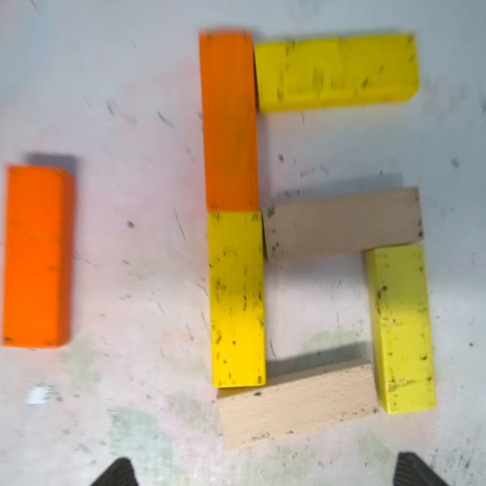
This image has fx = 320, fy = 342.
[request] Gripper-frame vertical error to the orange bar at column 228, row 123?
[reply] 0.085 m up
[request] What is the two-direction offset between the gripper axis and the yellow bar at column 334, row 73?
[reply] 0.040 m right, 0.108 m up
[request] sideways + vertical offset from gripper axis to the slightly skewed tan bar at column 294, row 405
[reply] 0.020 m right, 0.045 m down
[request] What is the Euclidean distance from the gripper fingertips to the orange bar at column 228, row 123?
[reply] 0.153 m
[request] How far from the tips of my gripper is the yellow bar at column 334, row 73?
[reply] 0.182 m
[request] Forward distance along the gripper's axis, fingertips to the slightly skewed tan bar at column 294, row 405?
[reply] 0.068 m
